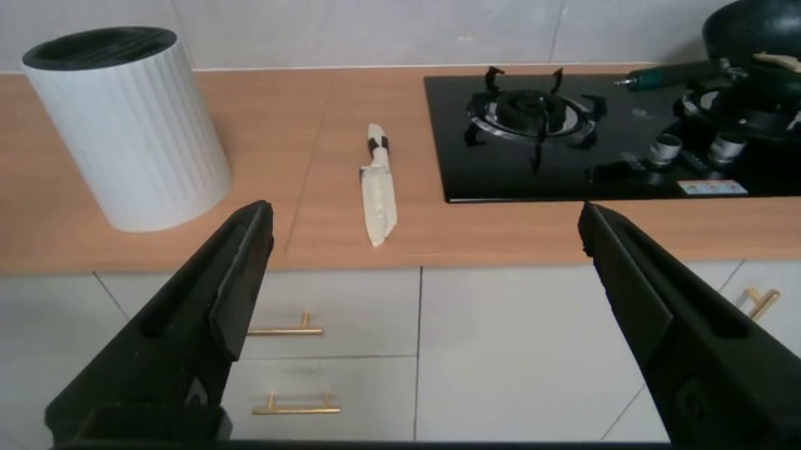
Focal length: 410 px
the holder at (125,131) real-world length = 22.8 cm.
the knife at (376,200) depth from viewpoint = 50.4 cm.
estimated depth of the holder at (125,131) = 39.9 cm.
the holder at (125,131) to the knife at (376,200) straight line = 27.1 cm.
